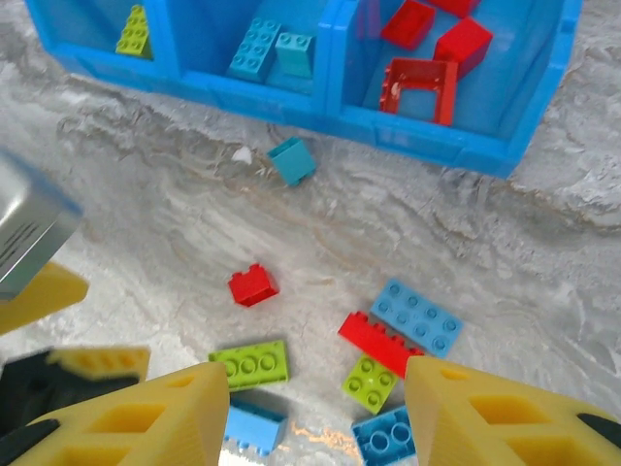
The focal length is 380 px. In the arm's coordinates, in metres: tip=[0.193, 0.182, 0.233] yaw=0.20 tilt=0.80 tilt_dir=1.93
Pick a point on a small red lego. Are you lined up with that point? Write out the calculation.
Small red lego: pixel (406, 73)
Spot straight below the gripper: (359, 371)
Offset right in the picture: about 0.058 m
Offset up in the picture: about 0.262 m
Picture right, in the arm's axes = (cos(yaw), sin(yaw)) = (cos(0.20), sin(0.20)) = (0.980, 0.199)
Picture up, in the arm's axes = (-sin(yaw), cos(yaw)) = (-0.199, 0.980)
Move = offset right * picture right + offset up * picture up = 0.058 * (0.980, 0.199) + 0.262 * (-0.199, 0.980) = (0.005, 0.268) m
Goal = tip + move = (0.193, 0.182) + (0.005, 0.268) = (0.198, 0.450) m
Distance to move = sqrt(0.005^2 + 0.268^2) = 0.268 m
Lined up (within 0.02 m)? 0.268 >= 0.02, so no
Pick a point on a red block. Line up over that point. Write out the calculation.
Red block: pixel (389, 349)
Spot straight below the gripper: (359, 371)
Offset right in the picture: about 0.022 m
Offset up in the picture: about 0.014 m
Picture right, in the arm's axes = (cos(yaw), sin(yaw)) = (cos(0.20), sin(0.20)) = (0.980, 0.199)
Picture up, in the arm's axes = (-sin(yaw), cos(yaw)) = (-0.199, 0.980)
Move = offset right * picture right + offset up * picture up = 0.022 * (0.980, 0.199) + 0.014 * (-0.199, 0.980) = (0.019, 0.018) m
Goal = tip + move = (0.193, 0.182) + (0.019, 0.018) = (0.212, 0.200) m
Distance to move = sqrt(0.019^2 + 0.018^2) = 0.026 m
Lined up already (within 0.02 m)? 0.026 >= 0.02, so no
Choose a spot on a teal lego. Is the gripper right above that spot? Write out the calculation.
Teal lego: pixel (294, 48)
Spot straight below the gripper: (359, 371)
Offset right in the picture: about -0.043 m
Offset up in the picture: about 0.283 m
Picture right, in the arm's axes = (cos(yaw), sin(yaw)) = (cos(0.20), sin(0.20)) = (0.980, 0.199)
Picture up, in the arm's axes = (-sin(yaw), cos(yaw)) = (-0.199, 0.980)
Move = offset right * picture right + offset up * picture up = -0.043 * (0.980, 0.199) + 0.283 * (-0.199, 0.980) = (-0.098, 0.269) m
Goal = tip + move = (0.193, 0.182) + (-0.098, 0.269) = (0.095, 0.451) m
Distance to move = sqrt((-0.098)^2 + 0.269^2) = 0.286 m
Lined up (within 0.02 m)? 0.286 >= 0.02, so no
